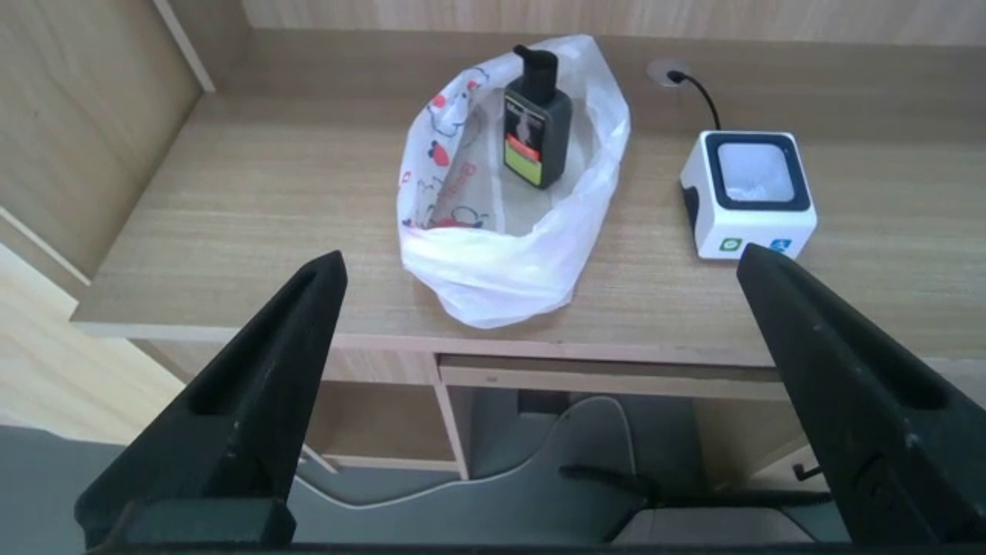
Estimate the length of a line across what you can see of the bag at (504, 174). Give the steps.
True span ≈ 19.2 cm
Edges: (406, 150), (609, 200)
Span in the image = √((609 − 406)² + (200 − 150)²) = 209 px
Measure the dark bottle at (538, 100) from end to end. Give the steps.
True span ≈ 12.9 cm
Edges: (531, 182), (543, 51)
Span in the image = √((543 − 531)² + (182 − 51)²) = 132 px
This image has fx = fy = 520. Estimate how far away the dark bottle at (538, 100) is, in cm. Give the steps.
Depth = focal length × true span ÷ span in the image = 520 × 12.9 ÷ 132 = 50.8 cm
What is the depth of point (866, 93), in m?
0.64
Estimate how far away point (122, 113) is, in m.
0.53
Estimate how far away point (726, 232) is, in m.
0.46
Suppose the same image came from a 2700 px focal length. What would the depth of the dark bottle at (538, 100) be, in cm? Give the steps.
Depth = focal length × true span ÷ span in the image = 2700 × 12.9 ÷ 132 = 263.9 cm
